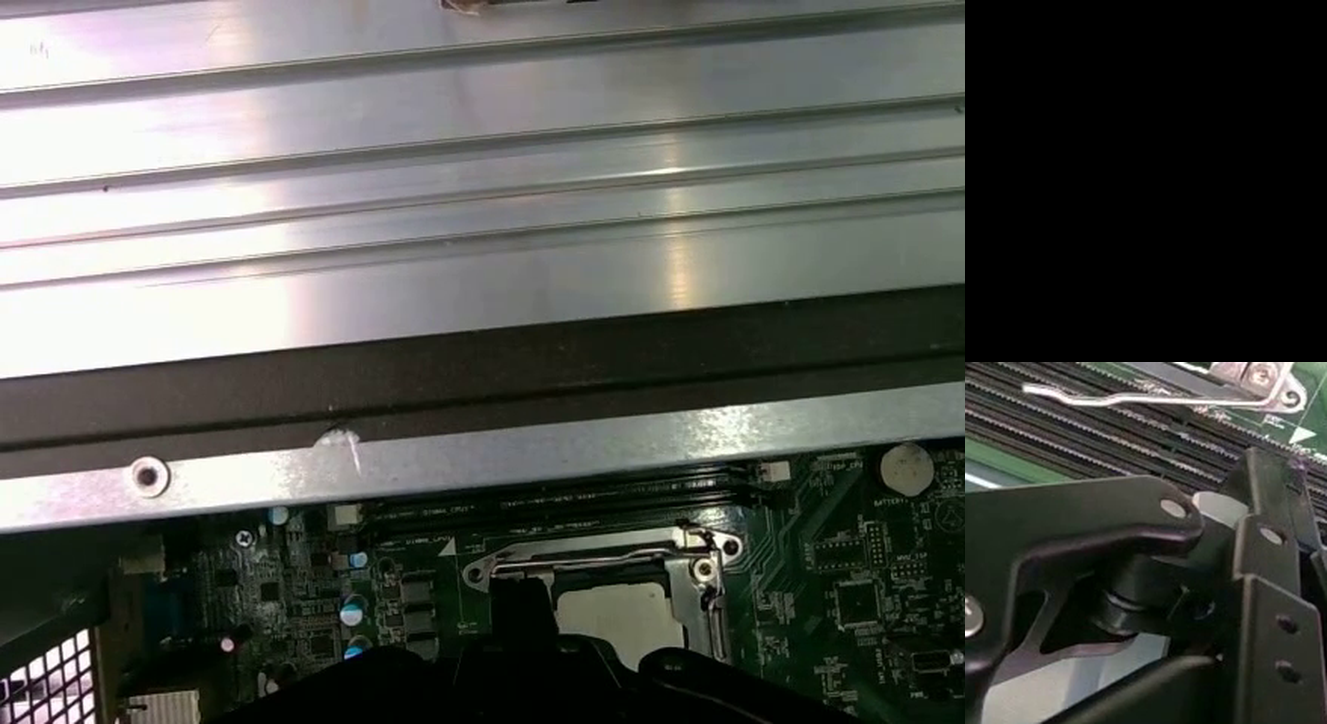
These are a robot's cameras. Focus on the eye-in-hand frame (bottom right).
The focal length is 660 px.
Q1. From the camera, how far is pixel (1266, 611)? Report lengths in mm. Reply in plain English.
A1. Maybe 91 millimeters.

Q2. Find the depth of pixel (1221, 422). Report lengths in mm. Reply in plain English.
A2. Its depth is about 208 millimeters.

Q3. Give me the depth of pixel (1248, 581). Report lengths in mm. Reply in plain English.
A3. Estimated at 97 millimeters.

